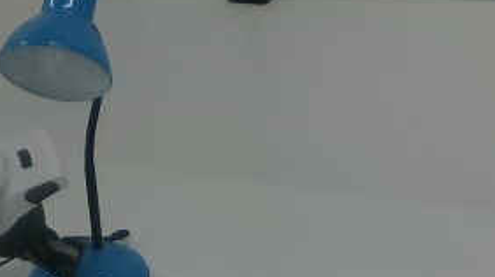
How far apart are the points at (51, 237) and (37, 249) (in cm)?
2.1
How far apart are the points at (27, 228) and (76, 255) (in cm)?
6.8
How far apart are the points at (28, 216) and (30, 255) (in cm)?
6.4
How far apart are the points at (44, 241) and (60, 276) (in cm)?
10.5
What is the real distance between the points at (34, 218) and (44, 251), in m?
0.050
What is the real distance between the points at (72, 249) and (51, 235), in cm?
2.6
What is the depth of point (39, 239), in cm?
104.2
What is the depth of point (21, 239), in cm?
102.3
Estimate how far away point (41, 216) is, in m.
1.038
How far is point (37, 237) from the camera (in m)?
1.039
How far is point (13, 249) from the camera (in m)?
1.030
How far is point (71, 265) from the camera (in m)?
1.064
